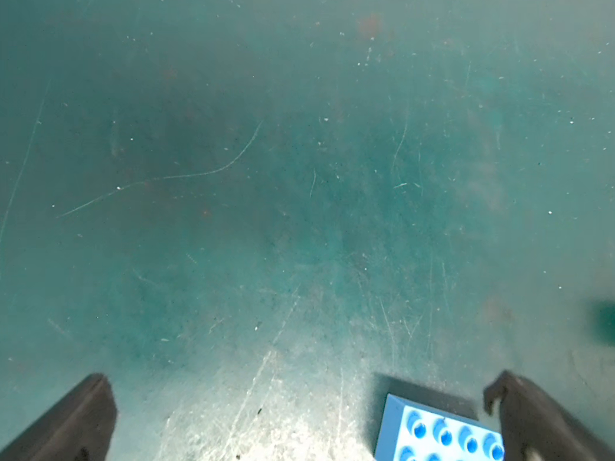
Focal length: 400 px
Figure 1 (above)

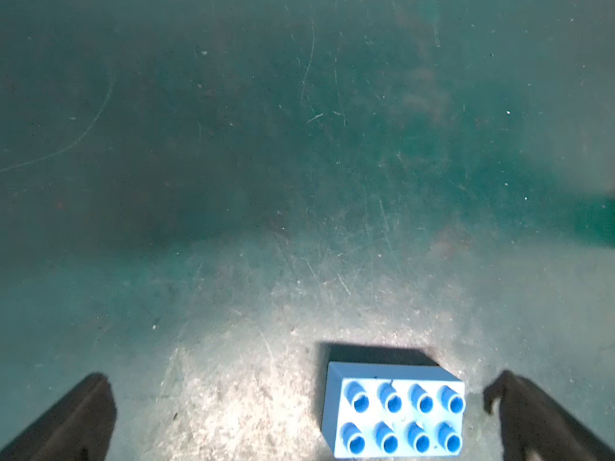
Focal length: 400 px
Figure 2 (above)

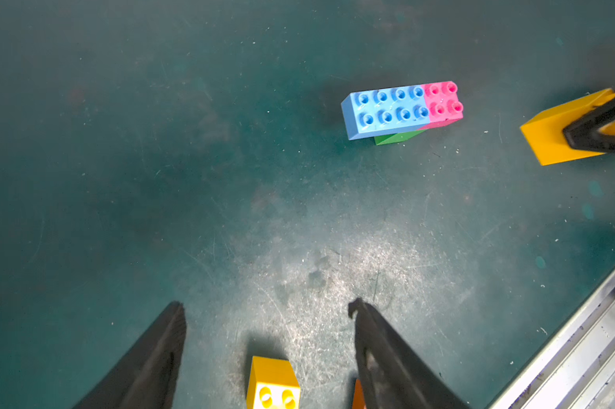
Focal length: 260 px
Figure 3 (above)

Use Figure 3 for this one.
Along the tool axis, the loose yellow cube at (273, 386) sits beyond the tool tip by 0.036 m.
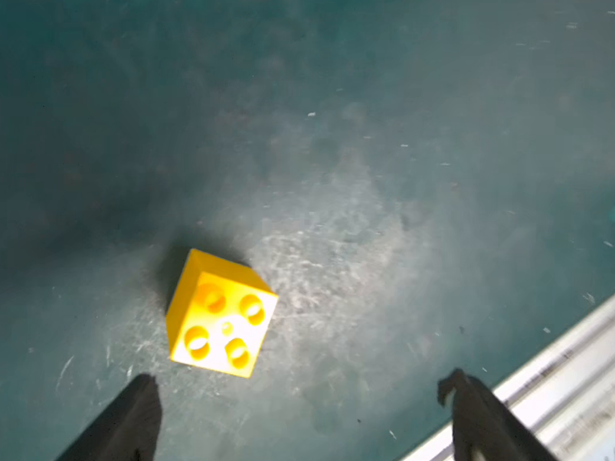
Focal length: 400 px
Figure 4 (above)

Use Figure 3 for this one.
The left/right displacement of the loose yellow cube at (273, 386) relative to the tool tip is 0.003 m to the right.
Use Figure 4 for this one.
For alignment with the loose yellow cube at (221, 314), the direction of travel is left.
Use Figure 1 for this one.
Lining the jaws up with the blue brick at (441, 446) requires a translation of 0.069 m to the right and 0.114 m down.
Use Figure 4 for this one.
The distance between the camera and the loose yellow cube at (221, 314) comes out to 0.143 m.
